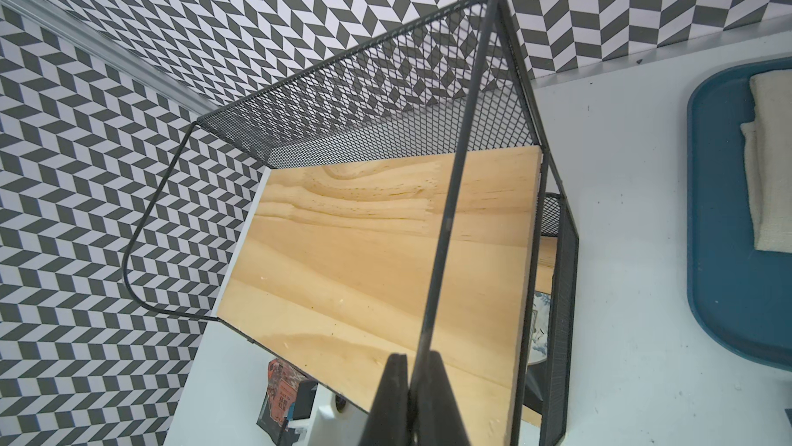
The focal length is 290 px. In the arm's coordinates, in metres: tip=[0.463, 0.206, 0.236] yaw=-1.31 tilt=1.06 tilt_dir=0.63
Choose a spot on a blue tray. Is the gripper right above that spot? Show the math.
Blue tray: at (726, 272)
Going straight down, the gripper lands at: (456, 362)
Gap right in the image: about 0.152 m
Gap up in the image: about 0.058 m
Image right, in the arm's axes = (cos(yaw), sin(yaw)) = (cos(-1.31), sin(-1.31)) = (0.258, -0.966)
Image up, in the arm's axes = (-sin(yaw), cos(yaw)) = (0.966, 0.258)
Move = gap right * image right + gap up * image up = 0.152 * (0.258, -0.966) + 0.058 * (0.966, 0.258) = (0.095, -0.132) m
Target = tip + move = (0.463, 0.206) + (0.095, -0.132) = (0.558, 0.074) m
Length of the move = sqrt(0.095^2 + (-0.132)^2) = 0.163 m
Lined up (within 0.02 m)? 0.163 >= 0.02, so no
